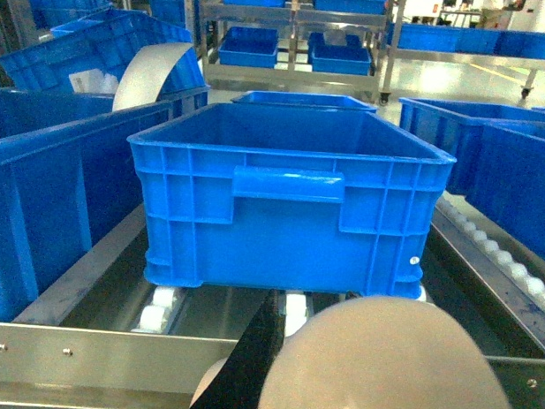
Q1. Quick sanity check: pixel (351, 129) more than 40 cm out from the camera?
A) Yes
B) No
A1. A

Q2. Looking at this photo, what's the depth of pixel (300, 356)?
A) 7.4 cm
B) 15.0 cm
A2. A

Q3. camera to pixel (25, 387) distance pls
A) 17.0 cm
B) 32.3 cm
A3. B

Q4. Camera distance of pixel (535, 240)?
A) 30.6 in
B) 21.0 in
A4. B

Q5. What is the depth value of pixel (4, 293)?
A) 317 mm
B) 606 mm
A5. A

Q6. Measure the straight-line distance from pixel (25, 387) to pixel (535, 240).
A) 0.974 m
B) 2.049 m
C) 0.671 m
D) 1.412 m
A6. C

